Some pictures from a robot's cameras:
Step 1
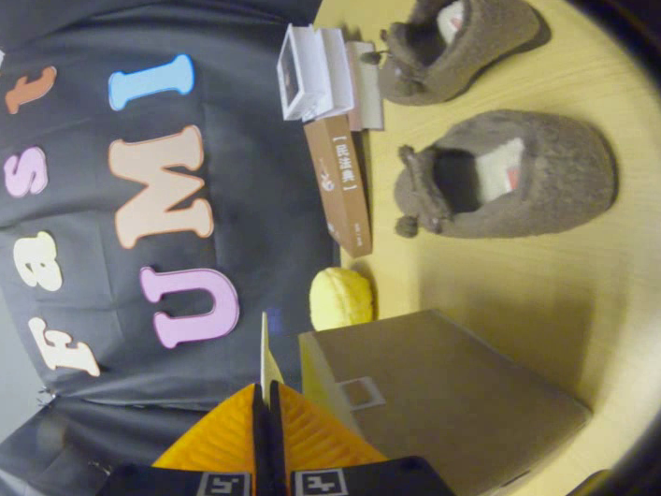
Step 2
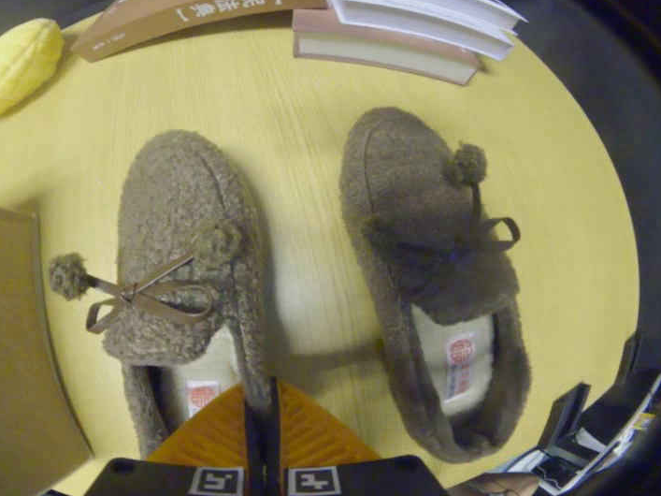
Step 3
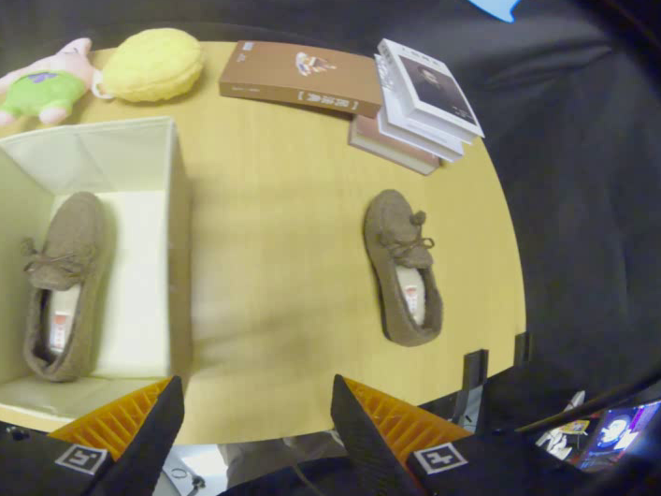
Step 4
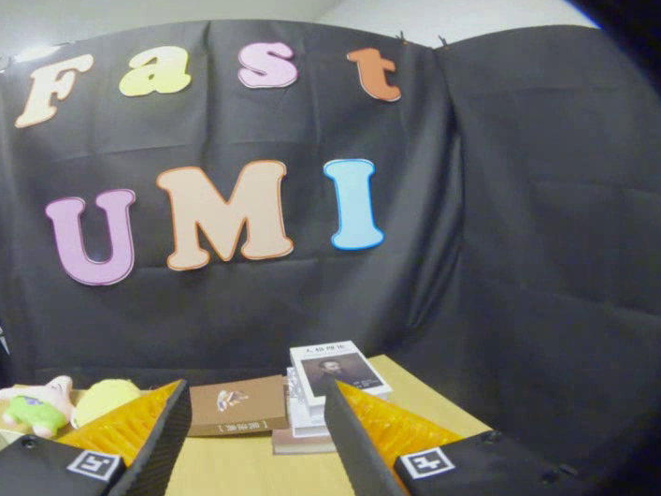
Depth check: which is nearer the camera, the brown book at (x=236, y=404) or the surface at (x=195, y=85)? the brown book at (x=236, y=404)
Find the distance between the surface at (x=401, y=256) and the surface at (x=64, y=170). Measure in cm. 108 cm
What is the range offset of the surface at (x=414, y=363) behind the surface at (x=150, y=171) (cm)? 32 cm
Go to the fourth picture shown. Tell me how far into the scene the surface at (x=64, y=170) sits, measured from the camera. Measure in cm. 62 cm
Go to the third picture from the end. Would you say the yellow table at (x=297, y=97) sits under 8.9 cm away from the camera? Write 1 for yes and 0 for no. 0
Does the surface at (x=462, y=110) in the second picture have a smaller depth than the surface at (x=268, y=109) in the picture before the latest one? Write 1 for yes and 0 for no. 1
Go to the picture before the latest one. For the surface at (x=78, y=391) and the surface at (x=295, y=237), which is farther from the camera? the surface at (x=295, y=237)
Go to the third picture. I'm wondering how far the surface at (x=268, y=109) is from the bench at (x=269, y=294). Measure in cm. 34 cm
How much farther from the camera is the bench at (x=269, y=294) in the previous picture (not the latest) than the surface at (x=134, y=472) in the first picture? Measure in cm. 32 cm
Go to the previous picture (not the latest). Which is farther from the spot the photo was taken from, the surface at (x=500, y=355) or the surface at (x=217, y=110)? the surface at (x=500, y=355)
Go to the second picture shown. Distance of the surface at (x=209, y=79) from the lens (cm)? 21 cm
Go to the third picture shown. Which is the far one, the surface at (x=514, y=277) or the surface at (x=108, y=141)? the surface at (x=514, y=277)
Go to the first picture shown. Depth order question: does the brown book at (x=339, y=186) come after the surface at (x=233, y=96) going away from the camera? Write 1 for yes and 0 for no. 0
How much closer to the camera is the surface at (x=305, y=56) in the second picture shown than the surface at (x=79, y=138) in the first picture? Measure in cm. 43 cm
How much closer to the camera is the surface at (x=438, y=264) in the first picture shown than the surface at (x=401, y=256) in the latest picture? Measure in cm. 60 cm
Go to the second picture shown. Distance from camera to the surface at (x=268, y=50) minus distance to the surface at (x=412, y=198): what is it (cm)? 8 cm
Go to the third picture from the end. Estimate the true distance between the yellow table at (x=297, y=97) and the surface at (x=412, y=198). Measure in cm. 15 cm
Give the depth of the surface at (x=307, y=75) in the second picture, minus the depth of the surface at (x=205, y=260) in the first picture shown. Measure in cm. -63 cm
